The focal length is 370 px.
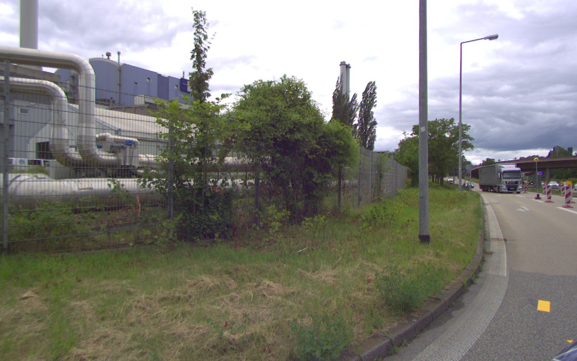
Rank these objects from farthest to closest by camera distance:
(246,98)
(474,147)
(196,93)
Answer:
(474,147) > (246,98) > (196,93)

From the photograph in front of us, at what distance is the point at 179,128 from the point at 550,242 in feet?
30.3

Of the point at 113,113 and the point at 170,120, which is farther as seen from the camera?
the point at 170,120

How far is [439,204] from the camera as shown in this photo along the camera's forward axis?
2132 centimetres

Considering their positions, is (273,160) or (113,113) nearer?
(113,113)

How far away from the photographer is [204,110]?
6.10 m

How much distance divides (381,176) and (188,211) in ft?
47.8

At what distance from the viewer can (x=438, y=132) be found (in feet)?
183

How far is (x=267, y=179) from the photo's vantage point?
8.95m

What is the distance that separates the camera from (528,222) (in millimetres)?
14085

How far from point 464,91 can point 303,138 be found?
895 inches

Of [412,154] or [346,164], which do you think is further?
[412,154]

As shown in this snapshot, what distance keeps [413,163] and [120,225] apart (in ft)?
140

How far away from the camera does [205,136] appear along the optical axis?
6.73m

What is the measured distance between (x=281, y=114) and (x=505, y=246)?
6.00 metres

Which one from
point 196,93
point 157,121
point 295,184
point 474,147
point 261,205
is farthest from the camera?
point 474,147

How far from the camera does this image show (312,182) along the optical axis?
443 inches

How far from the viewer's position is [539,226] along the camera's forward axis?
1274cm

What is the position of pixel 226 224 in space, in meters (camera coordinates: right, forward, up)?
(-1.33, 7.84, -0.90)

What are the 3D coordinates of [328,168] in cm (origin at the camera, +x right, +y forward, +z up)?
(128, 1201, 37)

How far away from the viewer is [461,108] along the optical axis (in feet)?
89.9

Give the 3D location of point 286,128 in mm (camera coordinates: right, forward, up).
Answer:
(-52, 8698, 1174)

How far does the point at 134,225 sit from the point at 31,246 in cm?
153
